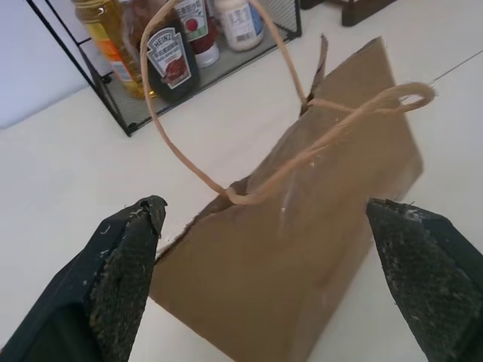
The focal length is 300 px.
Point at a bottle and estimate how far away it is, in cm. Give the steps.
Pixel: (240, 19)
Edges: (222, 28), (259, 15)
Apparent span = √((259 - 222)² + (28 - 15)²) = 39 px
True span ≈ 5.6 cm
Depth = focal length × true span / apparent span = 300 × 5.6 / 39 = 43.1 cm
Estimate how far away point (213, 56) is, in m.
0.444
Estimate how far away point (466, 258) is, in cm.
6.3
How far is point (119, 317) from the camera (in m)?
0.067
